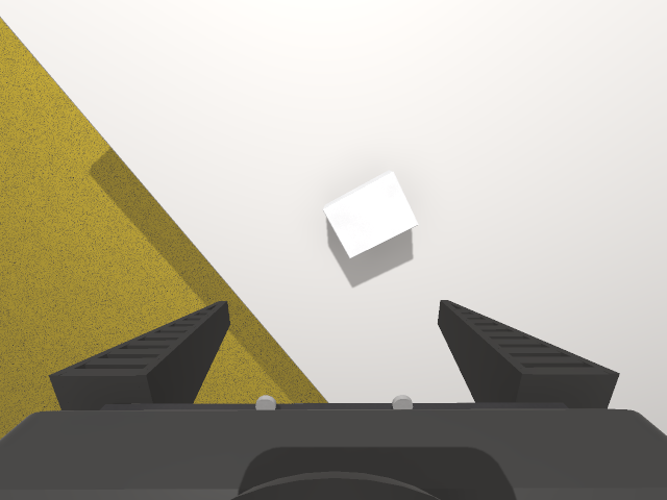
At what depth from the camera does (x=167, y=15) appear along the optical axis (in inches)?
9.06

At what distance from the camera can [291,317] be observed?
307mm

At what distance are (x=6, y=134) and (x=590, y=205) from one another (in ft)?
5.911

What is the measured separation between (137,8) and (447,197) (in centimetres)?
29.8

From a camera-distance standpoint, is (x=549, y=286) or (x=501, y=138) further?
(x=549, y=286)

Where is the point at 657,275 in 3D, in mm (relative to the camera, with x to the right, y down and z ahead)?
(308, 24, 276)

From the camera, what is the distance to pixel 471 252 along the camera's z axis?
10.92 inches

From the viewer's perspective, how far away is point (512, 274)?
0.925 feet

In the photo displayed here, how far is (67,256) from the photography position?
128.8cm

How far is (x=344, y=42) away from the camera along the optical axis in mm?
230

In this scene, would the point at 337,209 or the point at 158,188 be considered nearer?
the point at 337,209

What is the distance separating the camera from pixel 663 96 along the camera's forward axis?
23.2 cm

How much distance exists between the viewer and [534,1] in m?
0.217

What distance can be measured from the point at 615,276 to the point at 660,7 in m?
0.217

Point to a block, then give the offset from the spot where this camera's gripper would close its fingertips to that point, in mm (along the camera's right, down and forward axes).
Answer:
(370, 214), offset (30, -59, 104)

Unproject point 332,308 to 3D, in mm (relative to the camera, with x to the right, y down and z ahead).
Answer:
(-1, 61, 302)

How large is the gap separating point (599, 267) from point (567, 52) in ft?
0.627
